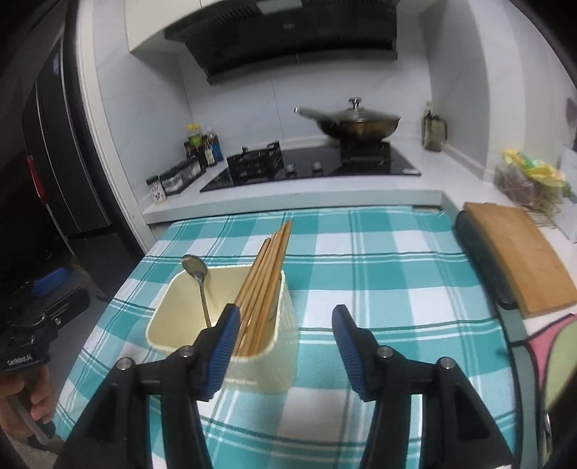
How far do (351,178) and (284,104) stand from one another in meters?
0.613

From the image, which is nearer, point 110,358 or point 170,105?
point 110,358

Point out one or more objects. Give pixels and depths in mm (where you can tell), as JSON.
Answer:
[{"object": "metal spoon", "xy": [200, 285], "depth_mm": 287}, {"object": "wooden cutting board", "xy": [519, 253]}, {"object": "cream rectangular utensil holder", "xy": [267, 368], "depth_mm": 194}]

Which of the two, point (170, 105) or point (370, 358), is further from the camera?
point (170, 105)

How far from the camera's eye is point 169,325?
25.3 cm

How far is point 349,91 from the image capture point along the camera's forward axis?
807mm

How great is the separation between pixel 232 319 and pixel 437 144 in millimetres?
1076

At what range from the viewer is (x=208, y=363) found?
0.230 ft

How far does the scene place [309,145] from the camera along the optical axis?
3.241ft

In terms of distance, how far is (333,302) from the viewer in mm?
355

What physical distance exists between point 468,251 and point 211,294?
49.9 centimetres

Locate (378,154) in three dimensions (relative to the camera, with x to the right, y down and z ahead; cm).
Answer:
(32.6, -33.2, 67.7)

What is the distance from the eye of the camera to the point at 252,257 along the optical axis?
48.7 cm

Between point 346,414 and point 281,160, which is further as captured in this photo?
point 281,160

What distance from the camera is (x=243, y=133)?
40.97 inches

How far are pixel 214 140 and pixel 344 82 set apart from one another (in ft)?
2.338

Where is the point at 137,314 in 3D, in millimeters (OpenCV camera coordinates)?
(-328, 145, 400)

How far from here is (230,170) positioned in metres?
0.816
